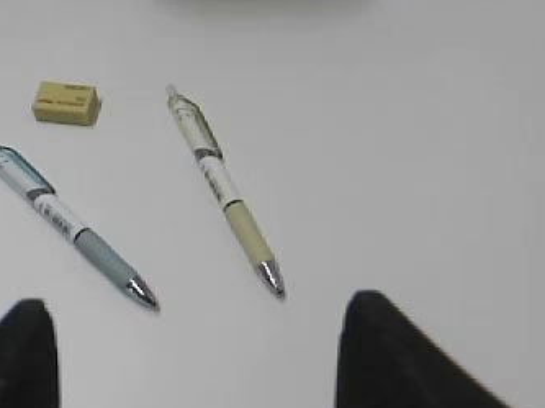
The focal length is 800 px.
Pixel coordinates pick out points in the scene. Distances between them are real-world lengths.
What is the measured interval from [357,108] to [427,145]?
44 millimetres

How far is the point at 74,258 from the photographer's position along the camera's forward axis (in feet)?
1.276

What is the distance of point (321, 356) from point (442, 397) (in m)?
0.274

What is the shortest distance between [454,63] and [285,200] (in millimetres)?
140

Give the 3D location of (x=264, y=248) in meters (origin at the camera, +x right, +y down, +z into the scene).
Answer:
(-0.004, 0.021, 0.387)

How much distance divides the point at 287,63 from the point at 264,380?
0.199 m

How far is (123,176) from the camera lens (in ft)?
1.377

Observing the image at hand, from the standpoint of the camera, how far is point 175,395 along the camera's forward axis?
348 mm

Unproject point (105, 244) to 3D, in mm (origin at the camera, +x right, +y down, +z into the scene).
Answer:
(-81, 20, 385)

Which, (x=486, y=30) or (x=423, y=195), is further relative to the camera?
(x=486, y=30)

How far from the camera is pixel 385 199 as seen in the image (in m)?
0.414

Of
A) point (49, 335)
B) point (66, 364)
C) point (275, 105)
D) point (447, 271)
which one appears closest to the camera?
point (49, 335)

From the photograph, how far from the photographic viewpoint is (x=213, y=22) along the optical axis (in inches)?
19.39

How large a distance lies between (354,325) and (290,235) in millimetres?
289

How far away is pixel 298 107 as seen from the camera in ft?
1.481

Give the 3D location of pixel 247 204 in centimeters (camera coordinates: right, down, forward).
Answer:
(-1.3, 0.0, 41.0)

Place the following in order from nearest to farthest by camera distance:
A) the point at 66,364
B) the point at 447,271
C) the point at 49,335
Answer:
the point at 49,335 → the point at 66,364 → the point at 447,271

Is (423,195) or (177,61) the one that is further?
(177,61)

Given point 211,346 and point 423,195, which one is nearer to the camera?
point 211,346

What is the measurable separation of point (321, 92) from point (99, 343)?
0.192 m

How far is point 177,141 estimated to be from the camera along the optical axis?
1.425ft

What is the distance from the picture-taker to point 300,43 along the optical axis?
0.482 meters

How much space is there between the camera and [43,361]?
0.353 ft
